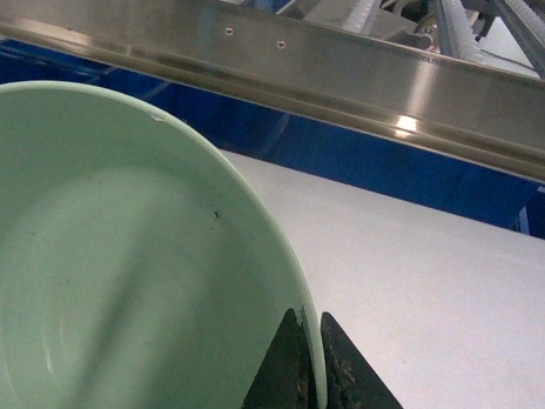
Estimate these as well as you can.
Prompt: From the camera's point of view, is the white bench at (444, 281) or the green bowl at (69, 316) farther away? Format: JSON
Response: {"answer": "white bench"}

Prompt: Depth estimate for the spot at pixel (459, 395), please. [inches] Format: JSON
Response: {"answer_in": 16}

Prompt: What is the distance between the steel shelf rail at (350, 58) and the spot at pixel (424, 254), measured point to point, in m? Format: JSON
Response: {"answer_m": 0.22}

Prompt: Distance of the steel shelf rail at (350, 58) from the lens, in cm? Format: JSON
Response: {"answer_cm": 48}

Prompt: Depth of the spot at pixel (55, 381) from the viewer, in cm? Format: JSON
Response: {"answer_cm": 14}

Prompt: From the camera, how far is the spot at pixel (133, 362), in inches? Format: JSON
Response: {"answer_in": 5}

